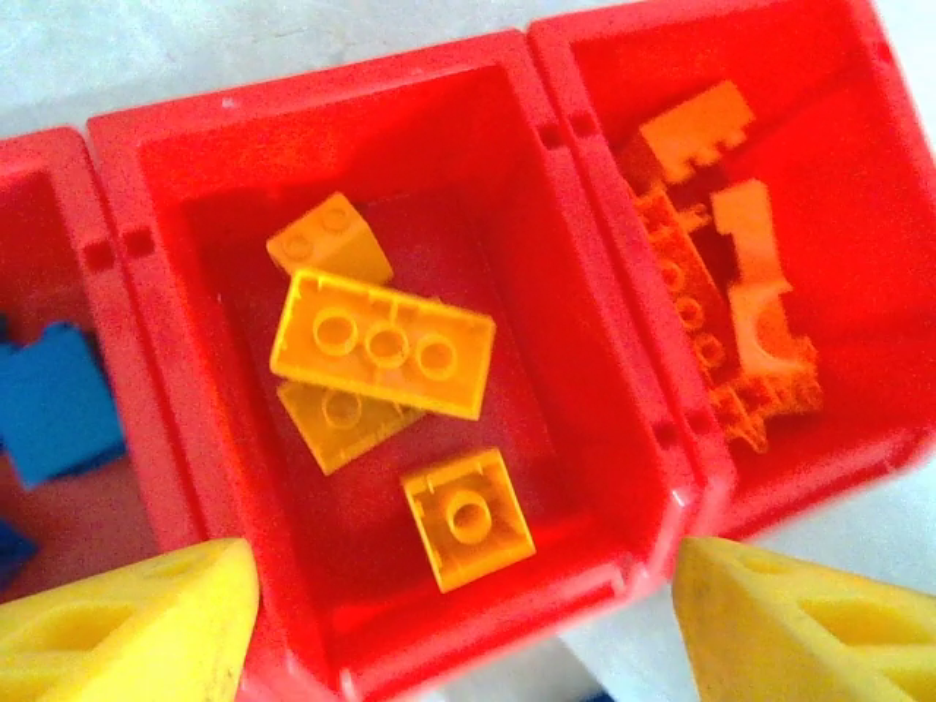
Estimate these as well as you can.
- If pixel rows were numbered from the bottom of the photo upward, which of the blue lego at pixel (60,424) or the yellow brick at pixel (332,240) would sit on a lower-numbered row?
= the blue lego
- Quick one: tapping the blue lego at pixel (60,424) to move it farther from the yellow brick at pixel (332,240). left or right side, as seen in the image?
= right
- If the blue lego at pixel (60,424) were turned to face toward the yellow lego at pixel (462,500), which way would it face in the image, right or left?
= right
- If this image loads line by line from the top down, which of the yellow lego at pixel (462,500) or the yellow brick at pixel (332,240) appears on screen first?
= the yellow brick
